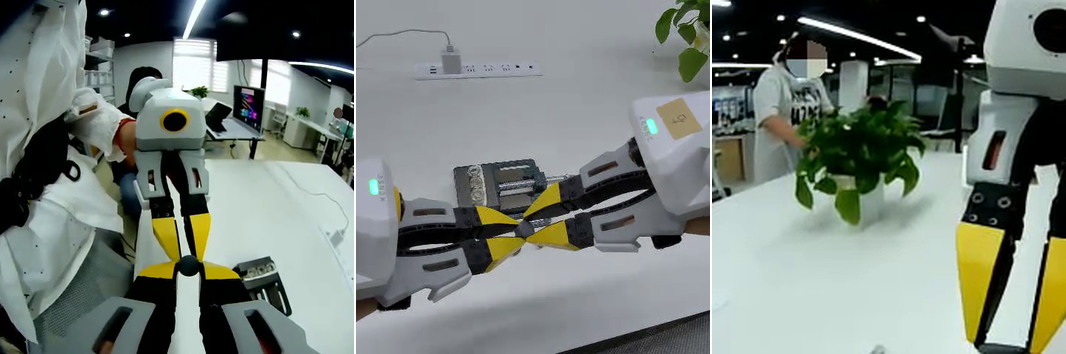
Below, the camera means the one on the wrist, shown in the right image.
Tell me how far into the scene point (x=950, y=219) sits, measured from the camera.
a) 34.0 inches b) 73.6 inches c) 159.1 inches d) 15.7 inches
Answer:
a) 34.0 inches
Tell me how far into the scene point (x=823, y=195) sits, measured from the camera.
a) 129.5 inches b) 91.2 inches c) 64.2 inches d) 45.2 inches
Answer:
d) 45.2 inches
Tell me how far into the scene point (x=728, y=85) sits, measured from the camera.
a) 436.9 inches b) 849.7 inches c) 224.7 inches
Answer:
c) 224.7 inches
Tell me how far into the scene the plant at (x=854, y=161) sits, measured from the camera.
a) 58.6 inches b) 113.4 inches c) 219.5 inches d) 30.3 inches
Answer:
d) 30.3 inches
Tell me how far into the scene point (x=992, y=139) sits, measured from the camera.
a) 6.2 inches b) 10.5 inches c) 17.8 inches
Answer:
a) 6.2 inches
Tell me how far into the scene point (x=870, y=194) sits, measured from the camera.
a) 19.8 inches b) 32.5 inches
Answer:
b) 32.5 inches
